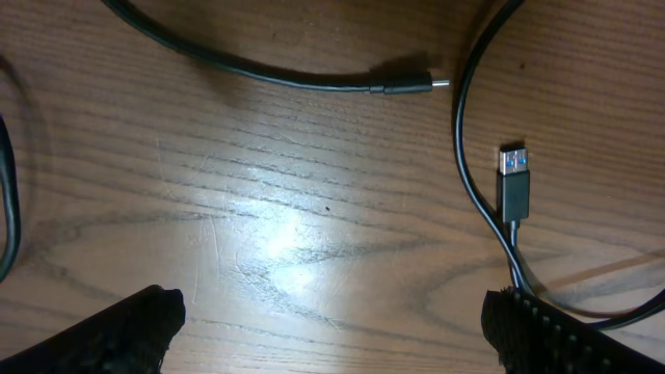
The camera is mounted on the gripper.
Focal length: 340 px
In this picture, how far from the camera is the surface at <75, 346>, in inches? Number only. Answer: 2.4
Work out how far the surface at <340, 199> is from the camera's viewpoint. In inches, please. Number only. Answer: 6.7
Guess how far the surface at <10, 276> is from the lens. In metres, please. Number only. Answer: 0.173
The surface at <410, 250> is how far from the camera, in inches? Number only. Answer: 7.4
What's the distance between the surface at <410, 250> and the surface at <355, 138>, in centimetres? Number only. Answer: 7.3
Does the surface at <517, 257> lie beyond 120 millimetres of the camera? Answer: yes
